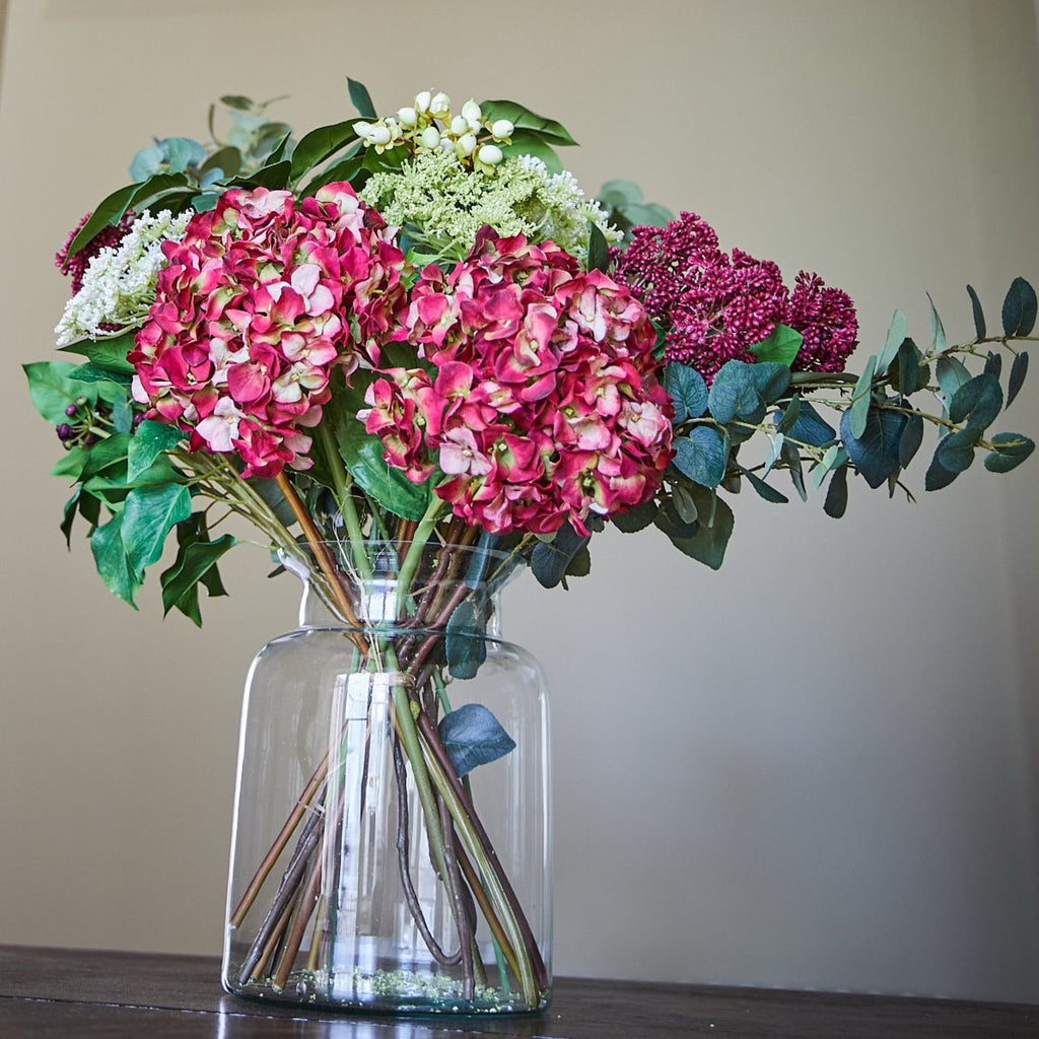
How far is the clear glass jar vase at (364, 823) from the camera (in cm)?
68.3
